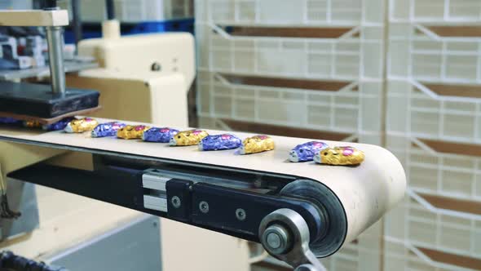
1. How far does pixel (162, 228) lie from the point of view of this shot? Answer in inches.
46.6 inches
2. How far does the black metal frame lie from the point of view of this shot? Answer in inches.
30.0 inches
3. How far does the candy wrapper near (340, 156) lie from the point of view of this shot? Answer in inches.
29.9 inches
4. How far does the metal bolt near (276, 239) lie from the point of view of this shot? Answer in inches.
27.2 inches
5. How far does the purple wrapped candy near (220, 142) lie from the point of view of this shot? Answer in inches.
32.4 inches
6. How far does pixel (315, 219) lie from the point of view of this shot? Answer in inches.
27.4 inches
